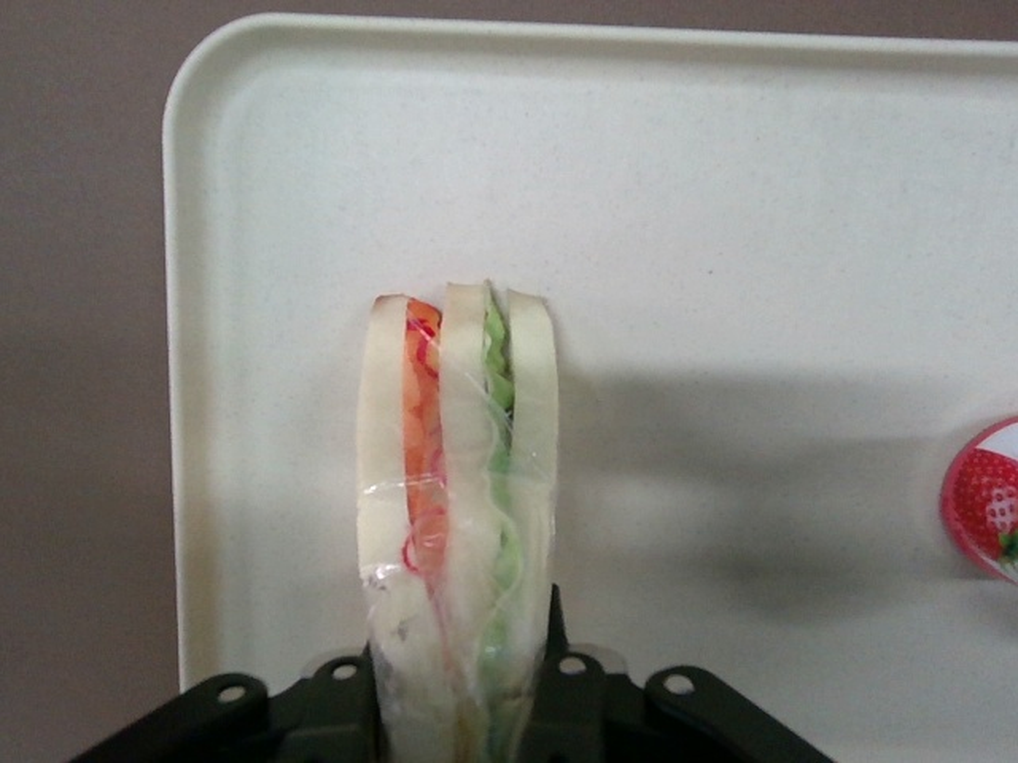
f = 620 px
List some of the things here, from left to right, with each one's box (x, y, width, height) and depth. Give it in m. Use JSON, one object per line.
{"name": "white tray", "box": [165, 16, 853, 747], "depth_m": 0.174}
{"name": "red strawberry container", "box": [942, 416, 76, 167], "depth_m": 0.170}

